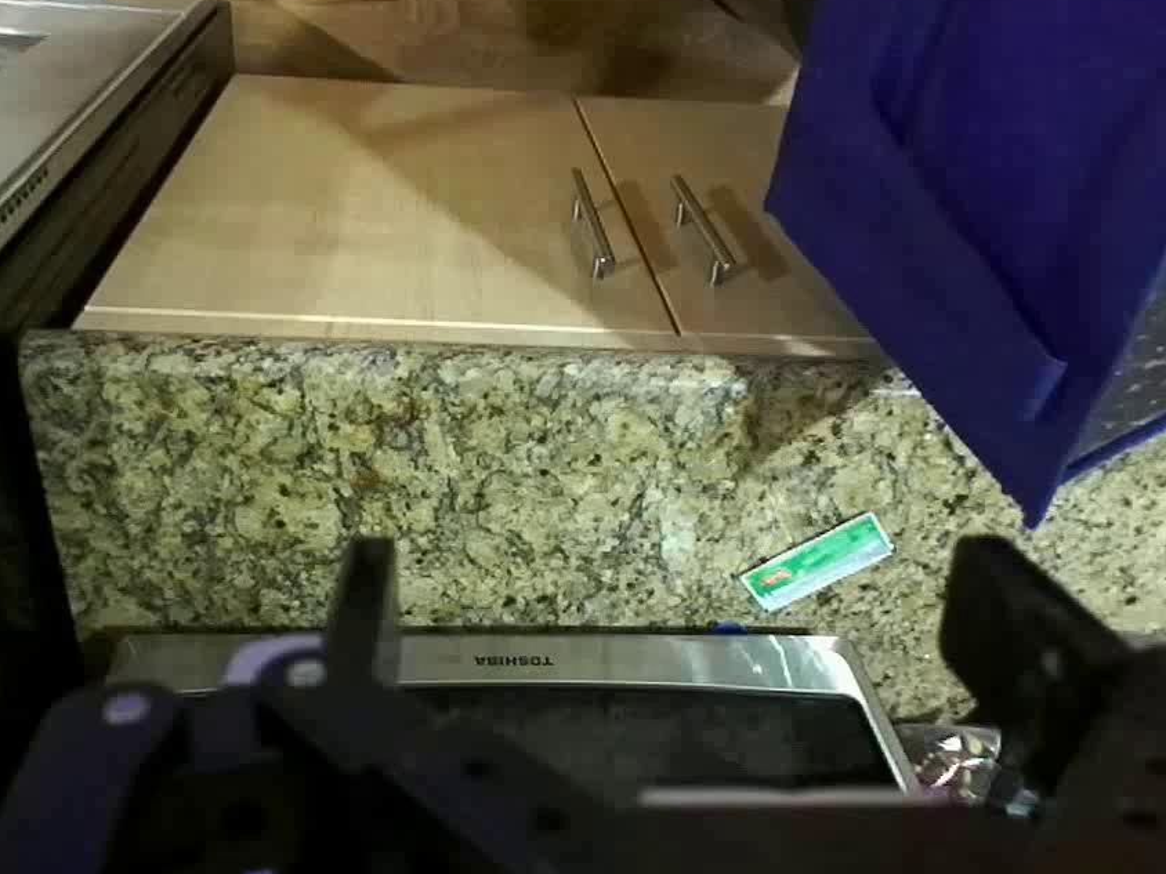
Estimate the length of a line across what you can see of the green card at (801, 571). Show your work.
Actual size ≈ 9.6 cm
Edge pixels: (752, 596), (884, 531)
Size in the image = √((884 − 752)² + (596 − 531)²) = 147 px
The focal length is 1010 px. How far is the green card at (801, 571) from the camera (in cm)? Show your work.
Distance = focal length × actual size ÷ size in the image = 1010 × 9.6 ÷ 147 = 66.0 cm
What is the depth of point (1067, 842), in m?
0.08
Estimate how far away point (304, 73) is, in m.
1.29
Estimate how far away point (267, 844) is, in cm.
11.5
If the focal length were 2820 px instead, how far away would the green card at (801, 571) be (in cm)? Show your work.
Distance = focal length × actual size ÷ size in the image = 2820 × 9.6 ÷ 147 = 184.2 cm
